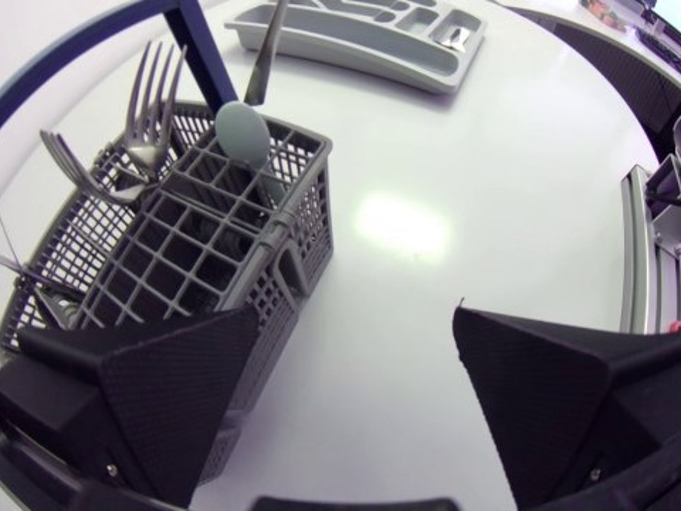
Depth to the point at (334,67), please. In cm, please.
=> 38.5cm.
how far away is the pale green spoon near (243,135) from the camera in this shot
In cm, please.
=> 13.2cm.
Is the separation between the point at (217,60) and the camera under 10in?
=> Yes.
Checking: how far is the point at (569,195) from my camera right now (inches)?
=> 11.1in.
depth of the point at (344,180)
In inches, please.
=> 11.6in.
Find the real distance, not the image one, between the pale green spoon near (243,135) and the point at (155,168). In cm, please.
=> 4.5cm.
